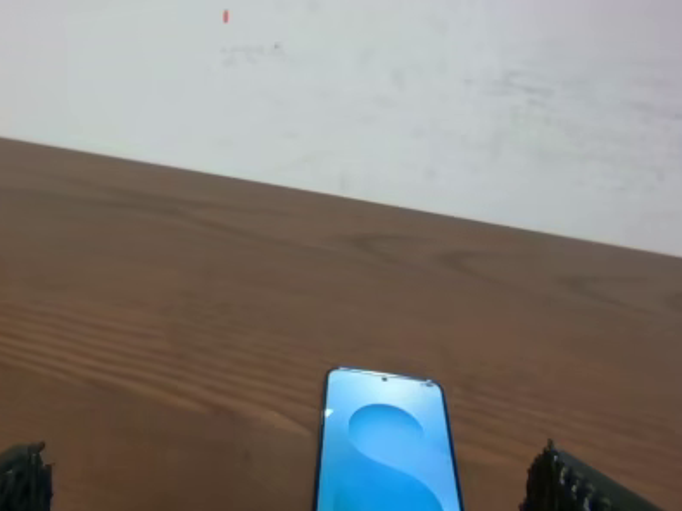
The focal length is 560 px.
**distance left right from fingers to the phone located at (x=392, y=485)? (Unit: centimeters) Leave out the unit. Count right as positive.**
5.2

**fingertips to the phone located at (x=392, y=485), forward component along the tool axis only? (Unit: centimeters) Leave out the unit.**
14.1

**In the camera on the hand, the phone located at (x=392, y=485) is how much up or down from the gripper center line? (Unit: centimeters) Leave out the unit. Positive means down.**
14.9

